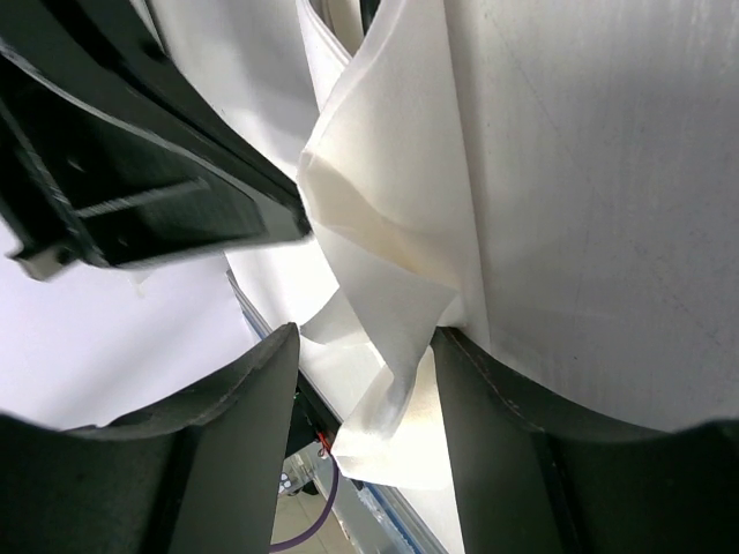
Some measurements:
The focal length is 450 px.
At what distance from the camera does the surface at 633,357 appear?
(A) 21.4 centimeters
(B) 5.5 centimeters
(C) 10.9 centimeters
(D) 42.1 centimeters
C
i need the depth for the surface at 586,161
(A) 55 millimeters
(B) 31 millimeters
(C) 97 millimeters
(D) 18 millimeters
C
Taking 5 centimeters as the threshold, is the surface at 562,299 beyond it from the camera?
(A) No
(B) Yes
B
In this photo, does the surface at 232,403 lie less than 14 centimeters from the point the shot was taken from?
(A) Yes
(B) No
A
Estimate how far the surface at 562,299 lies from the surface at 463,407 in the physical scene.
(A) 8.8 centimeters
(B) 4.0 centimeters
B
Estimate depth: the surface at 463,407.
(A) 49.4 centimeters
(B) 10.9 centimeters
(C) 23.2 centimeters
B
